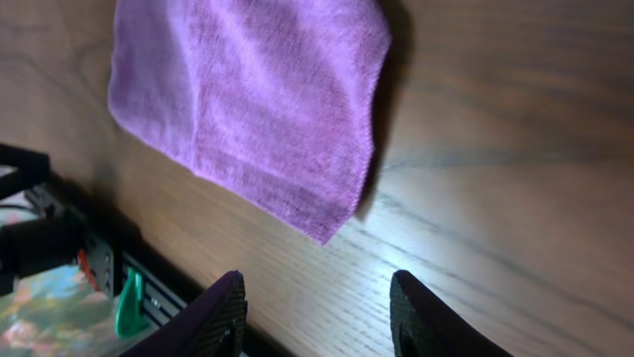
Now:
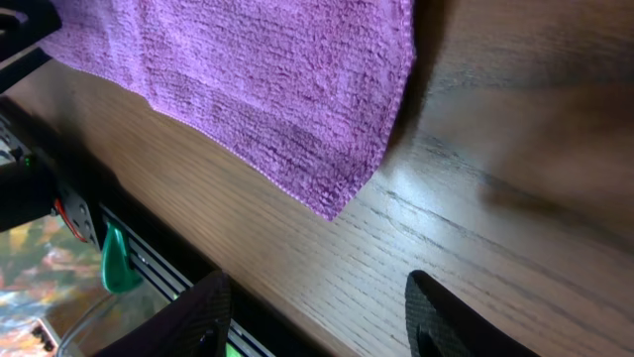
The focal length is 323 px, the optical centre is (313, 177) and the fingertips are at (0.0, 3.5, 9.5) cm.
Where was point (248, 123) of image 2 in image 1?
[268, 185]
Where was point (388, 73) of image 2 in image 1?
[358, 158]
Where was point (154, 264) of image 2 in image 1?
[166, 305]
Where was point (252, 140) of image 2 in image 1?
[270, 196]
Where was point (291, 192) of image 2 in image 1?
[298, 228]
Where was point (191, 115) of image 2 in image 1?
[226, 180]
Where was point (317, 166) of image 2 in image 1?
[316, 211]
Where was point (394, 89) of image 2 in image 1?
[361, 166]
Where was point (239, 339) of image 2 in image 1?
out of view
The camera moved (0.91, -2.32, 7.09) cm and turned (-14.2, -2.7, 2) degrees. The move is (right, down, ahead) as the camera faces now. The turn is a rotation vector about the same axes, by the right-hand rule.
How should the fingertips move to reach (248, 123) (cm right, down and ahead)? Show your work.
Same point in image 1: (268, 185)
Lens distortion: small
With the camera's turn undone = (268, 185) rotated by (14.2, 2.7, -2) degrees = (281, 105)
Shift in x = 281 − 248 = 33 px
Pixels from centre = 281 − 313 = -32 px
Depth = (focal length × move right − pixels from centre × move ahead) / shift = (323 × 0.91 − (-32) × 7.09) / 33 = (293.93 − (-226.88)) / 33 = 520.81 / 33 = 15.8 cm
Right of the camera = (x − centre x) × depth / focal length = (248 − 313) × 15.8 / 323 = -3.2 cm
Down from the camera = (y − centre y) × depth / focal length = (123 − 177) × 15.8 / 323 = -2.6 cm
From the fingertips = (right, down, depth) − fingertips = (-3.2, -2.6, 15.8) − (0.0, 3.5, 9.5) = (-3.2, -6.1, 6.3) cm
If I closed now, would that point be between the fingertips? no
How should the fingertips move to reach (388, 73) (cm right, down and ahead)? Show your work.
Same point in image 1: (358, 158)
Lens distortion: small
With the camera's turn undone = (358, 158) rotated by (14.2, 2.7, -2) degrees = (374, 72)
Shift in x = 374 − 388 = -14 px
Pixels from centre = 374 − 313 = 61 px
Depth = (focal length × move right − pixels from centre × move ahead) / shift = (323 × 0.91 − 61 × 7.09) / (-14) = (293.93 − 432.49) / (-14) = -138.56 / (-14) = 9.9 cm
Right of the camera = (x − centre x) × depth / focal length = (388 − 313) × 9.9 / 323 = 2.3 cm
Down from the camera = (y − centre y) × depth / focal length = (73 − 177) × 9.9 / 323 = -3.2 cm
From the fingertips = (right, down, depth) − fingertips = (2.3, -3.2, 9.9) − (0.0, 3.5, 9.5) = (2.3, -6.7, 0.4) cm
If I closed now, would that point be between the fingertips? no
